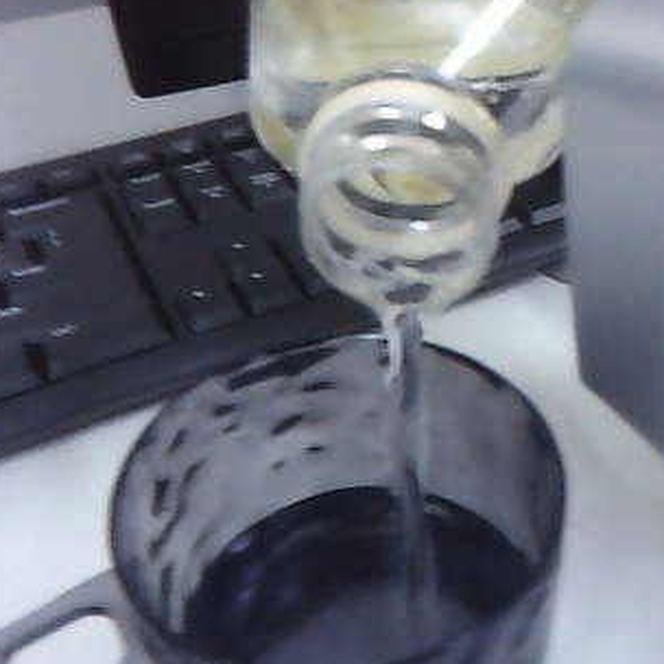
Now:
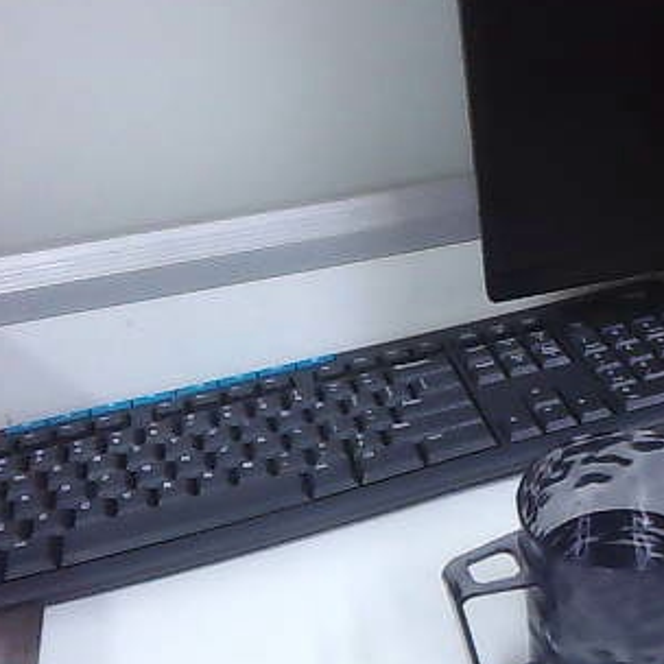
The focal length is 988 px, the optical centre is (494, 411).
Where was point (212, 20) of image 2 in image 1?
out of view
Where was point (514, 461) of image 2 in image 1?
[197, 366]
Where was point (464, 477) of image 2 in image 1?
[108, 399]
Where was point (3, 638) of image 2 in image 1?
out of view
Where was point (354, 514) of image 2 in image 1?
out of view
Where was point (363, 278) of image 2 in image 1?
out of view
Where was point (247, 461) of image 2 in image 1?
out of view
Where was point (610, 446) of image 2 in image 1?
[319, 365]
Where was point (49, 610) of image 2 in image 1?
out of view
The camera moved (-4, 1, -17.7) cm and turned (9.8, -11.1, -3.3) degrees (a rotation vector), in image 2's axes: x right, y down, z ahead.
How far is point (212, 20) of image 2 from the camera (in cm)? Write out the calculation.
Match in image 1: out of view, so can't triangulate
Depth by eye ≈ 49.6 cm
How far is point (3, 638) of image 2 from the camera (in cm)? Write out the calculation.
Match in image 1: out of view, so can't triangulate
Depth by eye ≈ 52.0 cm
